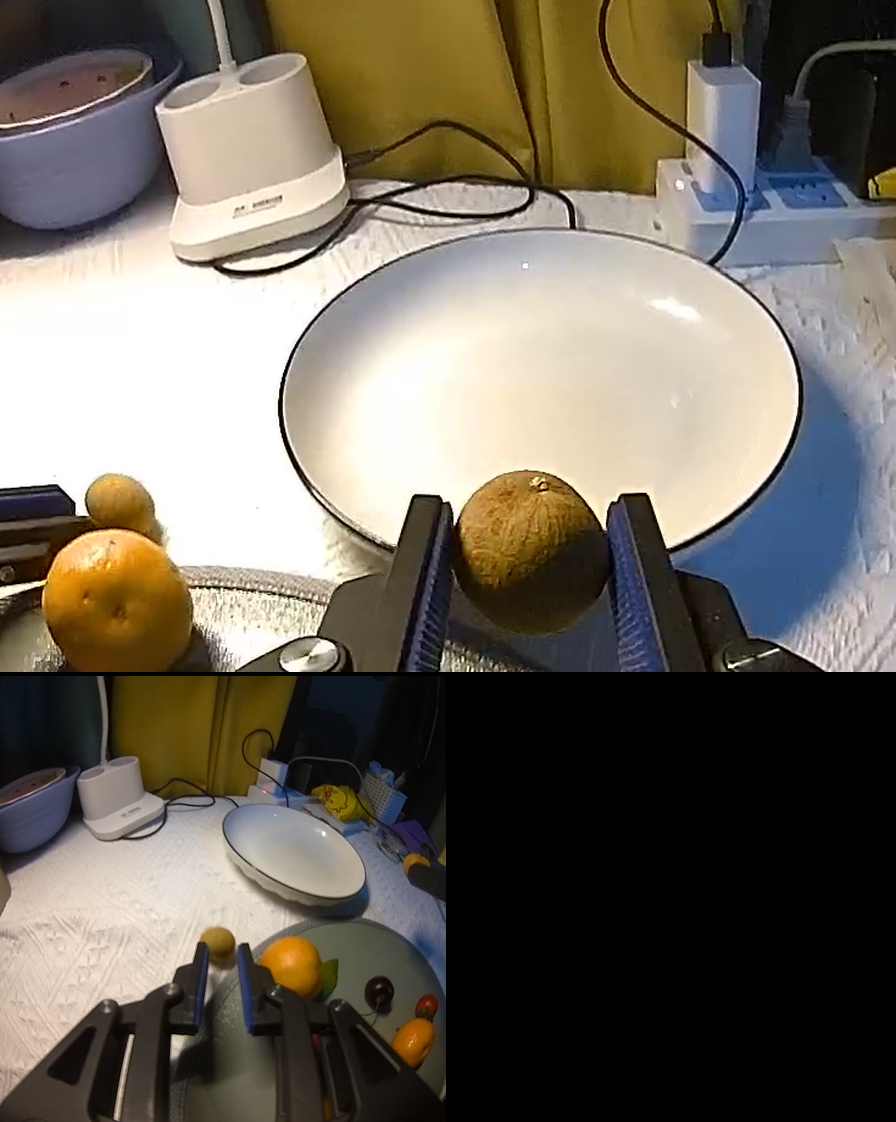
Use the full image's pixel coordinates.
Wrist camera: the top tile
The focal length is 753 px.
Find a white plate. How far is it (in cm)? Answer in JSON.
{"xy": [342, 362], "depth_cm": 27.9}
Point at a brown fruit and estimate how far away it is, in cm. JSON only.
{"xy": [533, 550], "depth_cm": 10.7}
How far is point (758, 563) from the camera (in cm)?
21.9
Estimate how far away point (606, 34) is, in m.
0.359
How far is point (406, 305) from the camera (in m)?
0.306
